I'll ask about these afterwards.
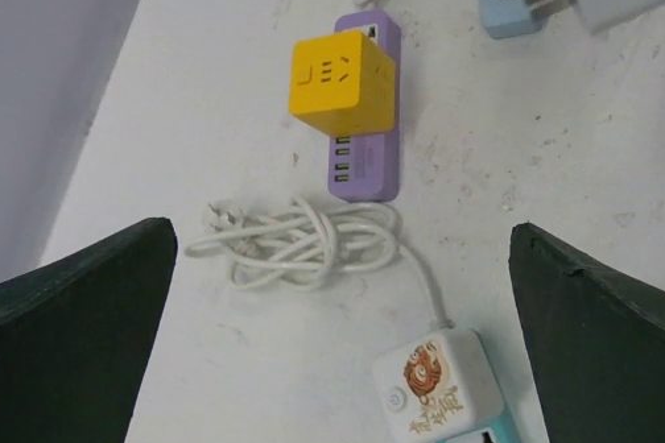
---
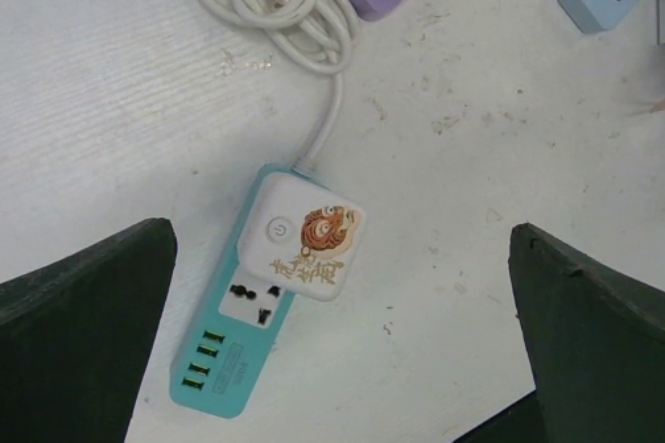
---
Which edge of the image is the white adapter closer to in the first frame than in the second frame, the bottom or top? bottom
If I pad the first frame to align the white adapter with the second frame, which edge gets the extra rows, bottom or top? bottom
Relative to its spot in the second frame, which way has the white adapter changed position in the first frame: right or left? right
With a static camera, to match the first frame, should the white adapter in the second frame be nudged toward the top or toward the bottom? toward the bottom
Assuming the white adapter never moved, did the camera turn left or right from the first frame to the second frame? right
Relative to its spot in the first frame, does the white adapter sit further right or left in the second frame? left
